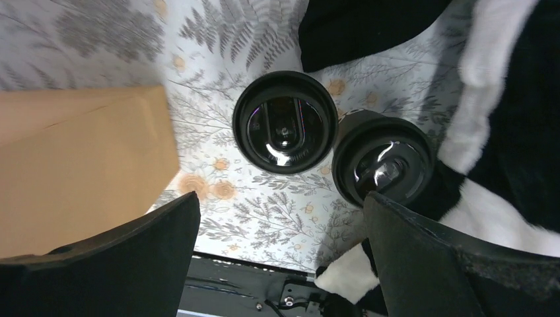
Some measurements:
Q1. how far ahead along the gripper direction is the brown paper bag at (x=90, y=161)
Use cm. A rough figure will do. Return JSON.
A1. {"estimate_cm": 5}

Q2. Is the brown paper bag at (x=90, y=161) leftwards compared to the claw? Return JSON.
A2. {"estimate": true}

